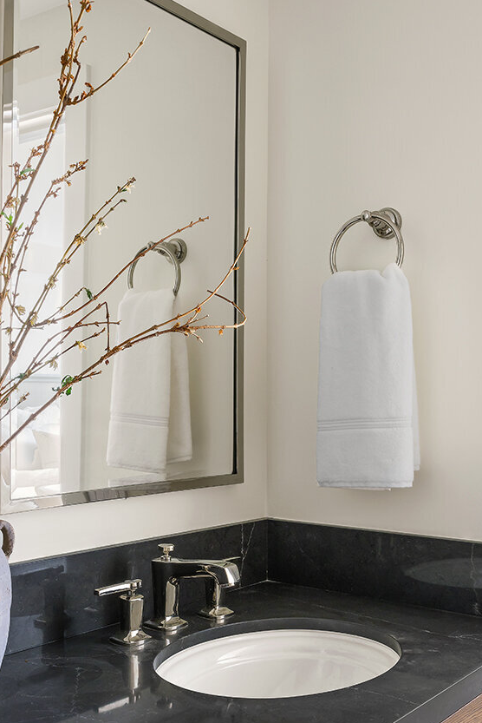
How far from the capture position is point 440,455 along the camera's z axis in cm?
167

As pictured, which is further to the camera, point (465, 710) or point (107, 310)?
point (107, 310)

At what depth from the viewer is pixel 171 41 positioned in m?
1.69

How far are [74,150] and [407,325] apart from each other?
0.72 m

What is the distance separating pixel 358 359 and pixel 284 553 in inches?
21.3

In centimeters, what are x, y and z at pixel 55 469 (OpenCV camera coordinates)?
(-33, 19, 141)

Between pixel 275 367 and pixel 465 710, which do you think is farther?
pixel 275 367

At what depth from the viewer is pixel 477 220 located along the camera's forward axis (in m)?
1.64

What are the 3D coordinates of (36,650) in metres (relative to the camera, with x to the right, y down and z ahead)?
(-0.34, 0.49, 1.34)

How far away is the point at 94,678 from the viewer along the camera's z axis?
48.0 inches

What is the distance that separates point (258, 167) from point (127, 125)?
1.53 feet

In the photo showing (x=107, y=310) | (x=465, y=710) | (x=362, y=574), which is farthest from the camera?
(x=362, y=574)

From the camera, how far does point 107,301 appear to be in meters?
1.50

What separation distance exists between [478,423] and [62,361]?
83cm

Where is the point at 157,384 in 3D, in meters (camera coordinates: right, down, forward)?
(-0.17, 0.05, 1.62)

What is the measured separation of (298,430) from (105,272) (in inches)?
25.0

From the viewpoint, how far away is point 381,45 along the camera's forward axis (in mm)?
1802

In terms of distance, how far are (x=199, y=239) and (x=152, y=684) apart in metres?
0.93

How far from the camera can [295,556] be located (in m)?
1.86

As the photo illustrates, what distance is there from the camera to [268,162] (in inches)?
78.2

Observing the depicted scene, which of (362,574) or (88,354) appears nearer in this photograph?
(88,354)

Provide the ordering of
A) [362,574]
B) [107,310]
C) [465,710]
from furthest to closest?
[362,574], [107,310], [465,710]

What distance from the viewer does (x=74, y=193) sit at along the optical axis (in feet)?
4.78
